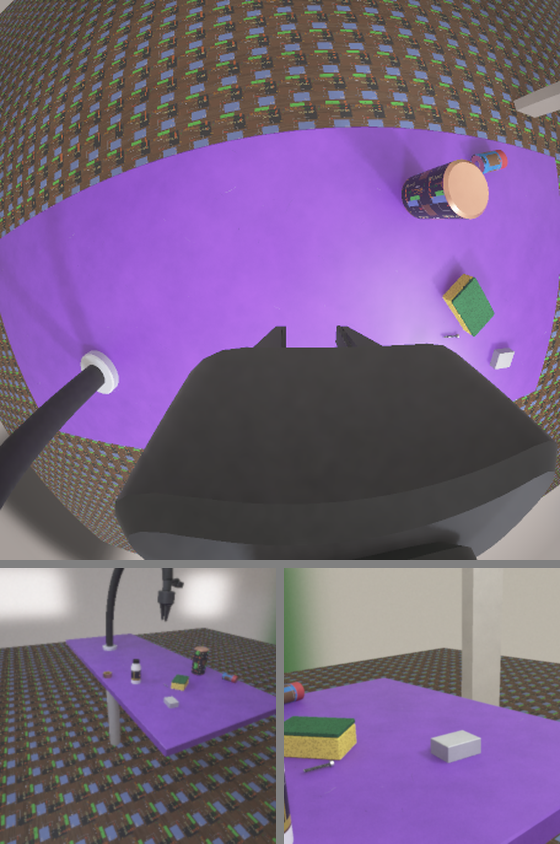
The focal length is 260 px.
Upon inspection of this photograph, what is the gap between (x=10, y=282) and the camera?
398 millimetres

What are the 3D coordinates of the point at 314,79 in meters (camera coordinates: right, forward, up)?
(0.156, 0.996, 0.963)

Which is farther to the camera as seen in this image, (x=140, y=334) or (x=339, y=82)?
(x=339, y=82)

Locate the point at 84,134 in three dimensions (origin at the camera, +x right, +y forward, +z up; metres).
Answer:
(-1.137, 1.074, 0.873)

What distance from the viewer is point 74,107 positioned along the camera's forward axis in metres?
1.034

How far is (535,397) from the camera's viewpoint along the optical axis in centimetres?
127.6

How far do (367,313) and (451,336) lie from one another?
0.535 feet

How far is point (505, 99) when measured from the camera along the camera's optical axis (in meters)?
0.903

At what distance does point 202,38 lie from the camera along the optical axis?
3.130 feet

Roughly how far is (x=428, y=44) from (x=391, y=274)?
1.583 m

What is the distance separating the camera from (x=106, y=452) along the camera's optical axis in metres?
1.546

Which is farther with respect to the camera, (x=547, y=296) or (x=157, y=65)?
(x=157, y=65)

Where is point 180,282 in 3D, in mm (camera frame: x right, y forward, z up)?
(-149, 377, -1)

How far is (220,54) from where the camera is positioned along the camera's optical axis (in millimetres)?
978

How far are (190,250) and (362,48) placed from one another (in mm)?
1393

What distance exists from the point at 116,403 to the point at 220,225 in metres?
0.430

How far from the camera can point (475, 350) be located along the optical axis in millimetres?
377

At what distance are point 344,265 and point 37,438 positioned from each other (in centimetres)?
50.2

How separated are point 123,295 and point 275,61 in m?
1.267

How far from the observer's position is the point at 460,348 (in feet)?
1.239
